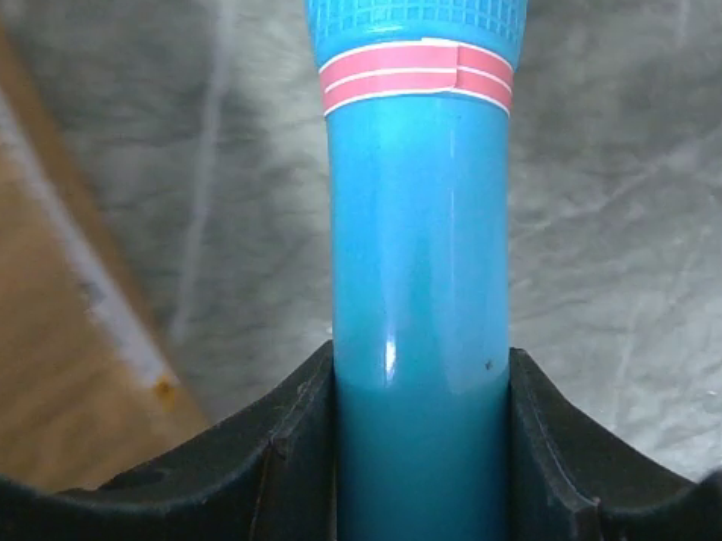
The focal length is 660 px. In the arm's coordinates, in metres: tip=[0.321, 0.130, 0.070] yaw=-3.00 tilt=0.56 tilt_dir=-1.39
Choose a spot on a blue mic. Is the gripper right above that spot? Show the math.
Blue mic: pixel (416, 218)
Going straight down, the gripper lands at: (428, 358)
Offset right in the image ≈ 0.000 m
Offset up in the image ≈ 0.038 m
Image right, in the arm's axes = (cos(yaw), sin(yaw)) = (cos(-3.00), sin(-3.00)) = (-0.990, -0.141)
Image up, in the arm's axes = (-sin(yaw), cos(yaw)) = (0.141, -0.990)
Move = offset right × image right + offset up × image up = 0.000 × (-0.990, -0.141) + 0.038 × (0.141, -0.990) = (0.005, -0.038) m
Goal = tip + move = (0.321, 0.130) + (0.005, -0.038) = (0.326, 0.092) m
Length of the move = √(0.005² + (-0.038)²) = 0.038 m
Lined up (within 0.02 m)? 0.038 ≥ 0.02, so no
